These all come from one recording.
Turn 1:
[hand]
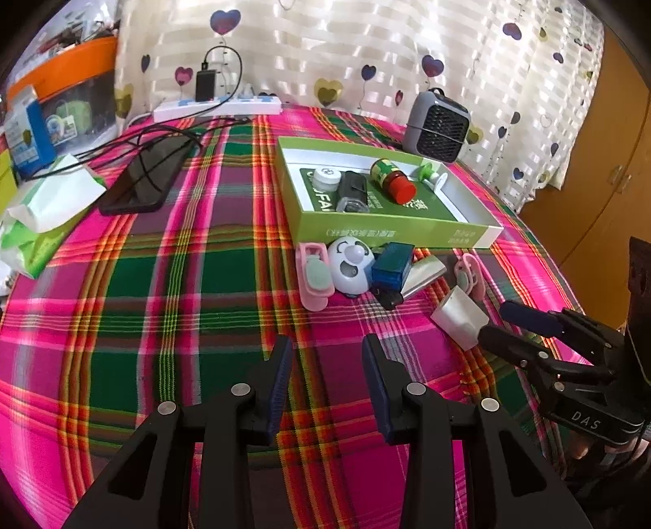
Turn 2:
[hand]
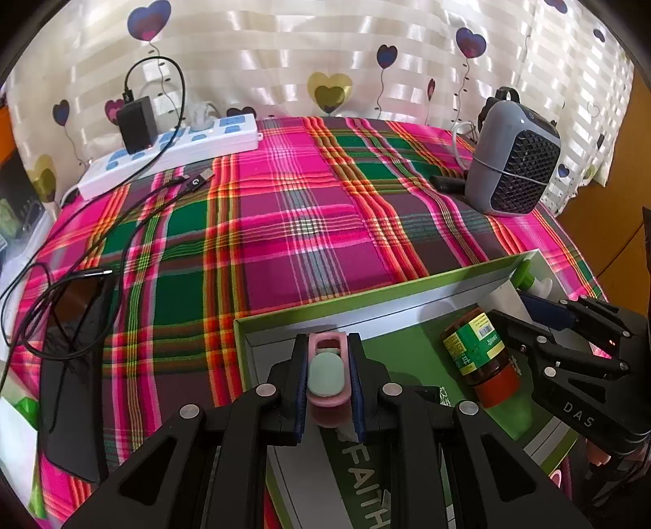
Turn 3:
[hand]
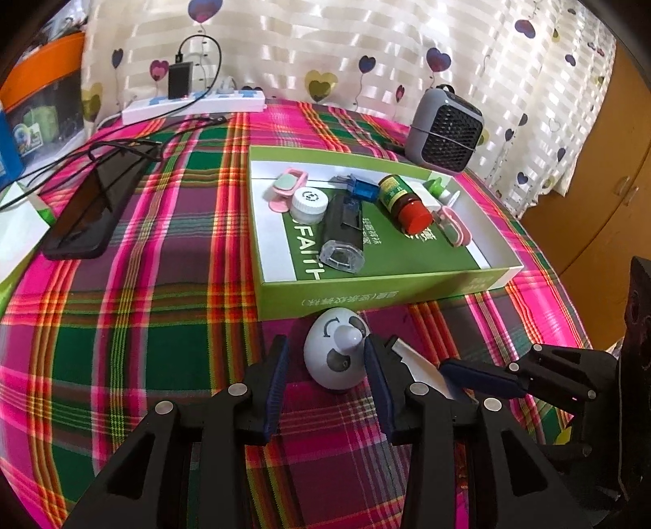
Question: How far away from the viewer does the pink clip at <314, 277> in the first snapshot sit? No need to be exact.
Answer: Close to 15 cm.

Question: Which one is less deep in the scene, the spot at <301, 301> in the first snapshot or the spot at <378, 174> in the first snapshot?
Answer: The nearer one is the spot at <301, 301> in the first snapshot.

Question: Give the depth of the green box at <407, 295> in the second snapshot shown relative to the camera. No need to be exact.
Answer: 14 cm from the camera.

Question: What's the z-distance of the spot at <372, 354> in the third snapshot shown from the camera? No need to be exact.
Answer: Looks like 10 cm.

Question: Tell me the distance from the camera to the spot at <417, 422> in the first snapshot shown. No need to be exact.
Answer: 7 cm or so.

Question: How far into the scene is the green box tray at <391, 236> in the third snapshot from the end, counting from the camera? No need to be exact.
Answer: Depth: 20 cm.

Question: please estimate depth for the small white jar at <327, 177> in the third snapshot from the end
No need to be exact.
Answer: It's roughly 23 cm from the lens.

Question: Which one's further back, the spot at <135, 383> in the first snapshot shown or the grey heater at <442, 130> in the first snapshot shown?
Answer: Looks like the grey heater at <442, 130> in the first snapshot shown.

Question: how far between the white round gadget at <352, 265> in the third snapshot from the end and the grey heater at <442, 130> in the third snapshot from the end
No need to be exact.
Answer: Approximately 35 cm.

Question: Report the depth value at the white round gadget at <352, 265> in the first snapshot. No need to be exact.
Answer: Around 17 cm.

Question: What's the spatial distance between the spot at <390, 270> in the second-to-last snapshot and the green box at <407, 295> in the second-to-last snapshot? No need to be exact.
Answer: Estimated: 4 cm.

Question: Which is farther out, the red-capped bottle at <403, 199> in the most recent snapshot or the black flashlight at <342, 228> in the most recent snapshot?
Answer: Probably the red-capped bottle.

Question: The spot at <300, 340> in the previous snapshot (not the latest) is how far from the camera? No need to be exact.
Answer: Estimated at 11 cm.

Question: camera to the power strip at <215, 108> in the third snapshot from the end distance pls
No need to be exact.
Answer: I'd estimate 36 cm.

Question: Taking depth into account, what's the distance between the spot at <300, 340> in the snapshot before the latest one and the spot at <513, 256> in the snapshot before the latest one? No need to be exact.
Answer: Close to 16 cm.

